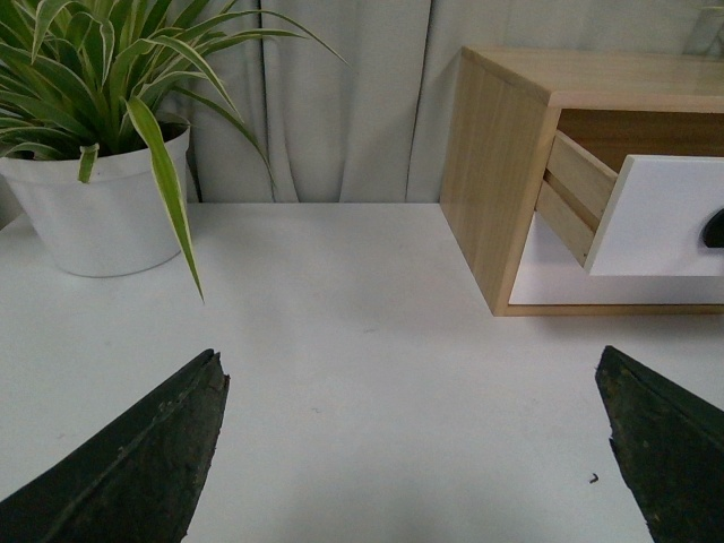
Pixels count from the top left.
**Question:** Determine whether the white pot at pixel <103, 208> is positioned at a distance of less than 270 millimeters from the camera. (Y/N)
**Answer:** N

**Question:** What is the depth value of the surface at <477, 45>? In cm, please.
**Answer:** 51.9 centimeters

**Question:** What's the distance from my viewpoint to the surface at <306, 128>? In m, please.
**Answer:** 0.563 meters

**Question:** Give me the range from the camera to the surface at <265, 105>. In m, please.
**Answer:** 0.537 meters

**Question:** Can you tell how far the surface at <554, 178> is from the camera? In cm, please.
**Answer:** 34.1 centimeters

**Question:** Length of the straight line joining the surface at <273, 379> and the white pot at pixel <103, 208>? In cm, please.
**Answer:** 22.8 centimeters

